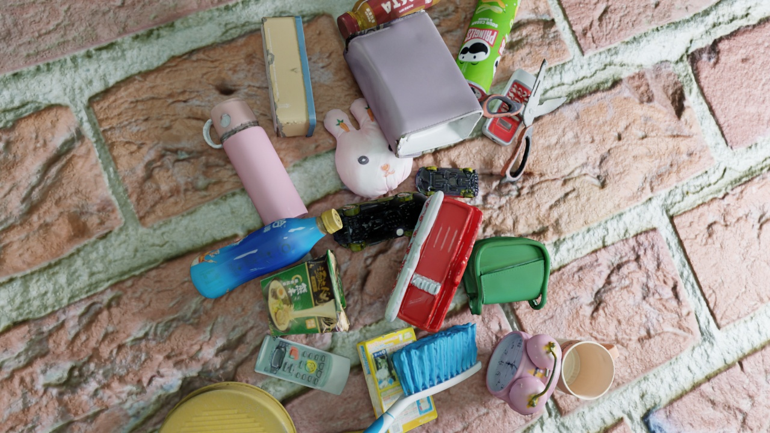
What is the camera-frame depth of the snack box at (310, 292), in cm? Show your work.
Opposite edges: (327, 249), (343, 331)
Physical size across the line of sight: about 11.8 cm
Size in pixels = sqrt((343 - 327)^2 + (331 - 249)^2) = 84 px
Focal length: about 550 px
Distance from the camera = focal length * physical size / size in pixels = 550 * 11.8 / 84 = 77.3 cm
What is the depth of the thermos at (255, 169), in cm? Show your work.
Opposite edges: (218, 103), (290, 218)
Physical size across the line of sight: about 19.9 cm
Size in pixels = sqrt((290 - 218)^2 + (218 - 103)^2) = 136 px
Distance from the camera = focal length * physical size / size in pixels = 550 * 19.9 / 136 = 80.5 cm
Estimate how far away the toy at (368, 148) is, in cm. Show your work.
Opposite edges: (329, 110), (393, 189)
Physical size across the line of sight: about 15.7 cm
Size in pixels = sqrt((393 - 329)^2 + (189 - 110)^2) = 102 px
Distance from the camera = focal length * physical size / size in pixels = 550 * 15.7 / 102 = 84.7 cm
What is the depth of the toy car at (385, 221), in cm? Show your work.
Opposite edges: (333, 233), (419, 214)
Physical size across the line of sight: about 13.6 cm
Size in pixels = sqrt((419 - 333)^2 + (233 - 214)^2) = 88 px
Distance from the camera = focal length * physical size / size in pixels = 550 * 13.6 / 88 = 85.0 cm
